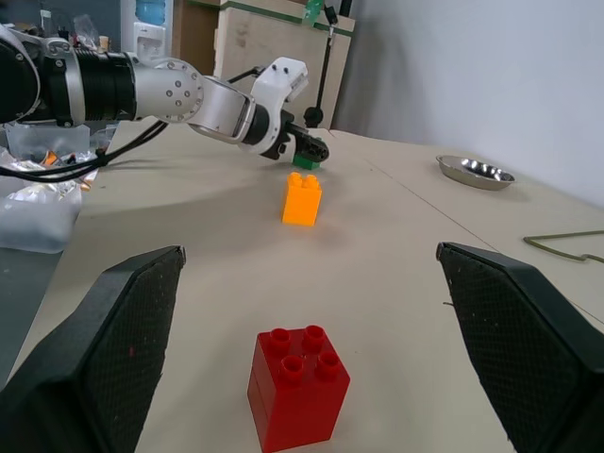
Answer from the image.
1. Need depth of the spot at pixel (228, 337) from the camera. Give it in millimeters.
approx. 207 millimeters
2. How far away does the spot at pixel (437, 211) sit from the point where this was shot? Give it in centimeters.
approx. 46.7 centimeters
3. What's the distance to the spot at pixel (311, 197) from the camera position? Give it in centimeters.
approx. 34.7 centimeters
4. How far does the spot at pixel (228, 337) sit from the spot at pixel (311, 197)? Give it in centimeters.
approx. 17.3 centimeters
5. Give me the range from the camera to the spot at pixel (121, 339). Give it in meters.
approx. 0.065 meters
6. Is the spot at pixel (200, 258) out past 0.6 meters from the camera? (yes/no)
no
